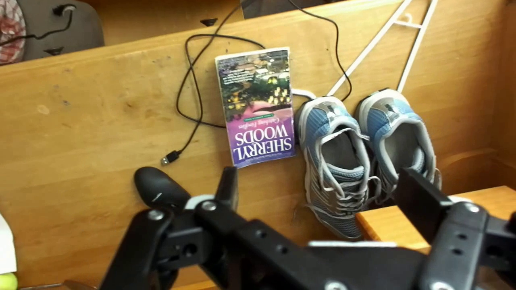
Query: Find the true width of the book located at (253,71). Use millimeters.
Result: From the image, the width of the book located at (253,71) is estimated at 104 mm.
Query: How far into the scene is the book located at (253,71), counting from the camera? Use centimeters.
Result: Looking through the camera, the book located at (253,71) is about 42.1 cm away.
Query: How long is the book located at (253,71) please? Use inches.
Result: The longest visible dimension of the book located at (253,71) is 6.7 in.
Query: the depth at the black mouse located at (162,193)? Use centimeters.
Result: The black mouse located at (162,193) is at a depth of 49.7 cm.
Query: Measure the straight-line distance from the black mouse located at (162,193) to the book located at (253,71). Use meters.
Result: The actual distance between the black mouse located at (162,193) and the book located at (253,71) is close to 0.254 m.
